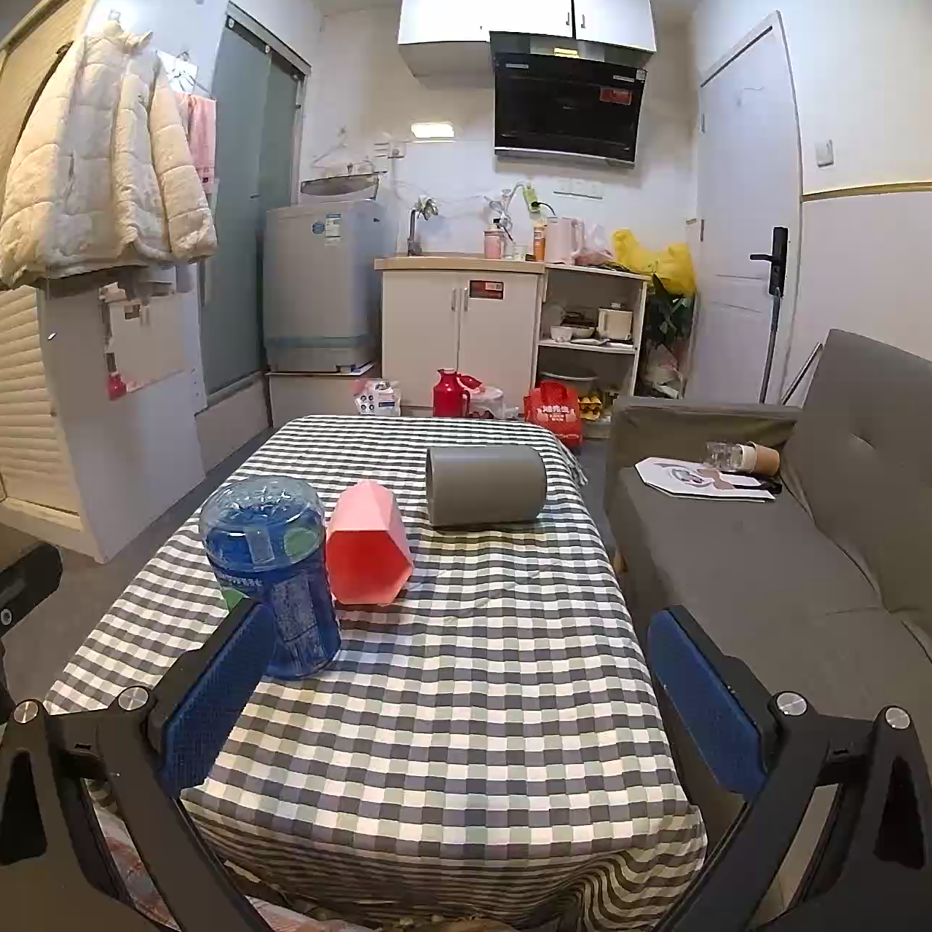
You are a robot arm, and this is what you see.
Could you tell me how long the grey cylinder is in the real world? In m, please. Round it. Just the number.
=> 0.10
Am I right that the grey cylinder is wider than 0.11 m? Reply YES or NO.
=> NO.
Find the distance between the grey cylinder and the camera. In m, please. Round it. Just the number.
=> 0.37
